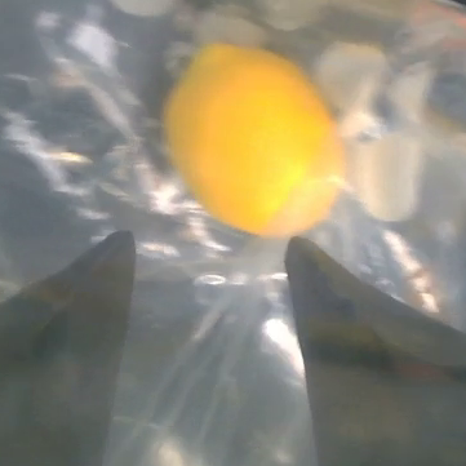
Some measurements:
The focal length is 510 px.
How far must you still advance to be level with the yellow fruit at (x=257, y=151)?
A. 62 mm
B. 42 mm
A

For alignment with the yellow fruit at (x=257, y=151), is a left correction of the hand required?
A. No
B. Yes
A

